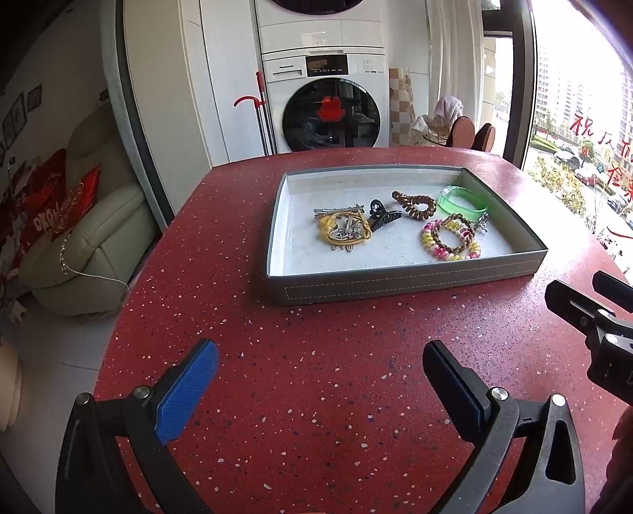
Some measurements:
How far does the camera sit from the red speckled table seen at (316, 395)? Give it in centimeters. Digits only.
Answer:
15.0
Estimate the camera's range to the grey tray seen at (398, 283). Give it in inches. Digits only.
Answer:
7.5
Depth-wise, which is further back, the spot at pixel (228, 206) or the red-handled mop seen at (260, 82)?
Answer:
red-handled mop seen at (260, 82)
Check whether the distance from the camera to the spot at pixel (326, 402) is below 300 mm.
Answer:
yes
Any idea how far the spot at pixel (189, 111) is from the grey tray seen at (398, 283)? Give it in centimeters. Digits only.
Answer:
97.6
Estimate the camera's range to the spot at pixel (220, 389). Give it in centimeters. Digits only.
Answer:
15.6
